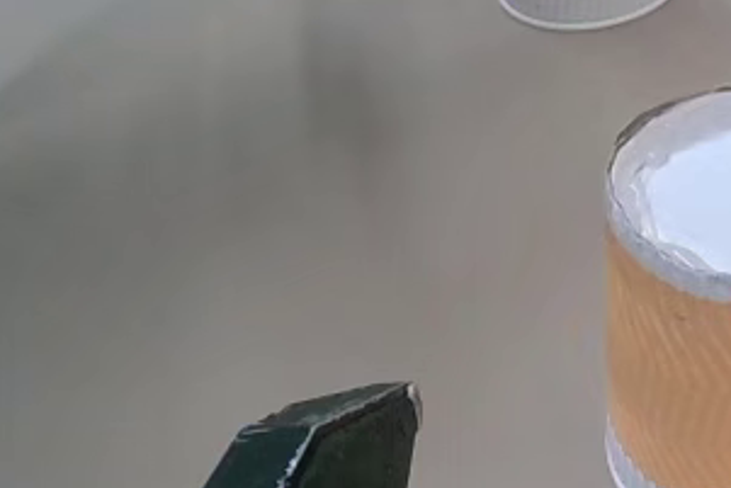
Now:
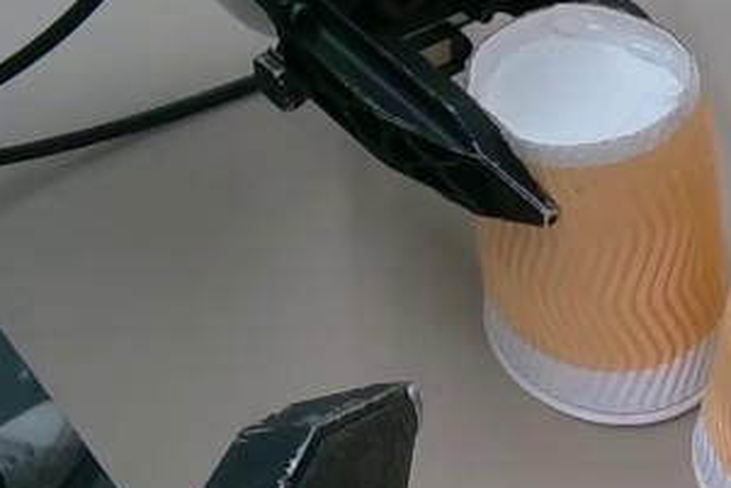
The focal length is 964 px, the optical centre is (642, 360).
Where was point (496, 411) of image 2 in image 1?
hidden
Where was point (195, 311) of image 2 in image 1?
[108, 349]
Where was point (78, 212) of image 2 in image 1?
out of view
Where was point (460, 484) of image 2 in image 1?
out of view
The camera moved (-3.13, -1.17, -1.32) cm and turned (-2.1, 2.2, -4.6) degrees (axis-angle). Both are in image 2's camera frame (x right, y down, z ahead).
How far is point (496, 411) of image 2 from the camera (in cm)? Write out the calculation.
Same point in image 1: hidden, so can't triangulate
Depth by eye ≈ 25.9 cm
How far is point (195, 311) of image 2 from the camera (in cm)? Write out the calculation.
Same point in image 1: (108, 349)
Lens distortion: small
With the camera's turn undone = (108, 349) rotated by (2.1, -2.2, 4.6) degrees = (62, 268)
Parallax in x = 62 - 195 = -133 px
Pixels from centre = 62 - 642 = -580 px
Depth = (focal length · move right - pixels from centre · move ahead) / parallax = (964 · (-3.13) - (-580) · (-1.32)) / (-133) = (-3017.32 - 765.6) / (-133) = -3782.92 / (-133) = 28.4 cm
